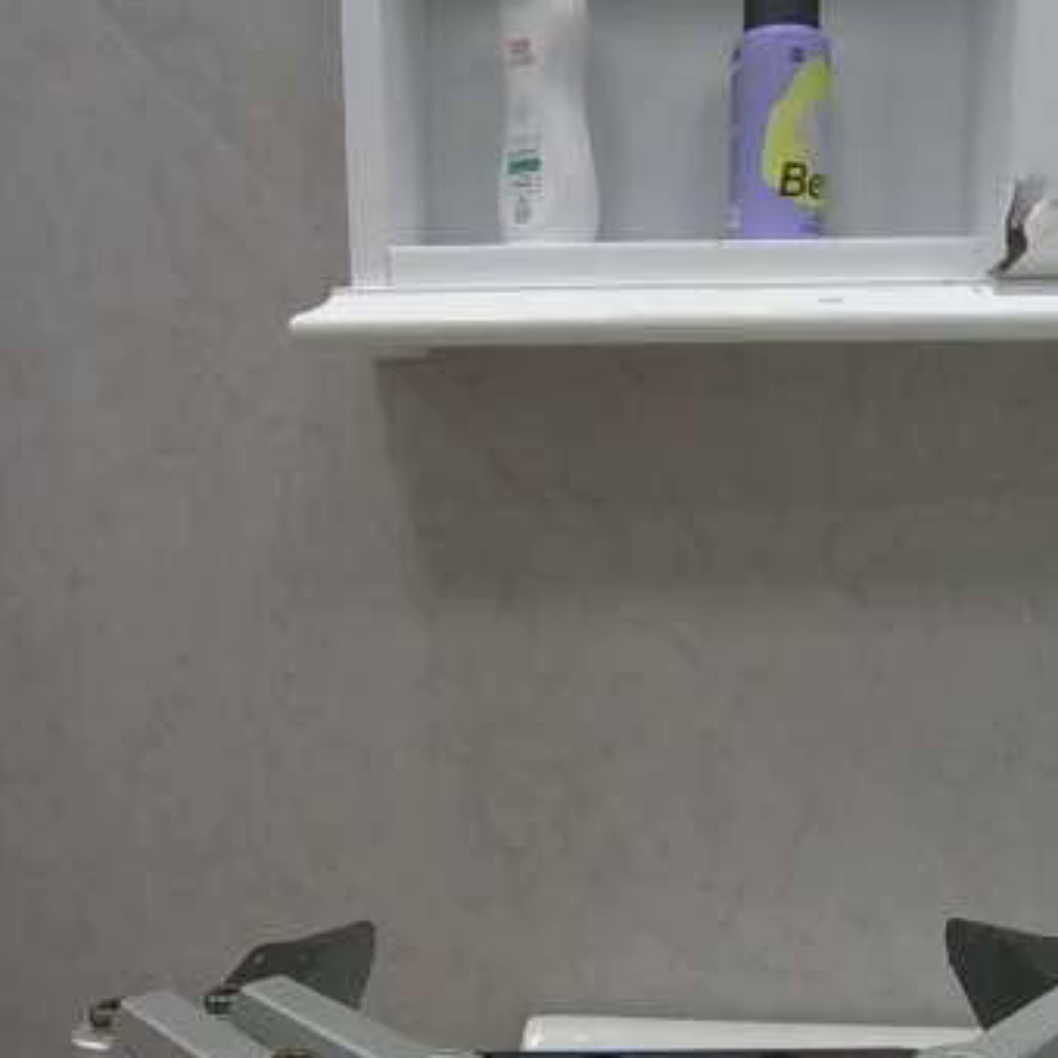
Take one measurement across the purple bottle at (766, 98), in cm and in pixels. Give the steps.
Real size ≈ 4.2 cm
Edge pixels: (732, 98), (828, 100)
Size in the image = √((828 − 732)² + (100 − 98)²) = 96 px
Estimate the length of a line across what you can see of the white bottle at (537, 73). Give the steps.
Real size ≈ 3.6 cm
Edge pixels: (505, 73), (586, 73)
Size in the image = 586 − 505 = 81 px
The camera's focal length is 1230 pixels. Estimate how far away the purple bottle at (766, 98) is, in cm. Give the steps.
Depth = focal length × real size / size in the image = 1230 × 4.2 / 96 = 53.8 cm
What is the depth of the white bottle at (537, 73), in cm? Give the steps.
Depth = focal length × real size / size in the image = 1230 × 3.6 / 81 = 54.7 cm
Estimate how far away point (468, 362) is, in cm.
63.9
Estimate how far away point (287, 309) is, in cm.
64.1
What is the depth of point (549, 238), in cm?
55.0
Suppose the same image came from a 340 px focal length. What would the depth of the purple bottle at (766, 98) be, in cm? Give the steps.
Depth = focal length × real size / size in the image = 340 × 4.2 / 96 = 14.9 cm
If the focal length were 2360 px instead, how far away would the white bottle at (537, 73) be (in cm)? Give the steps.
Depth = focal length × real size / size in the image = 2360 × 3.6 / 81 = 104.9 cm
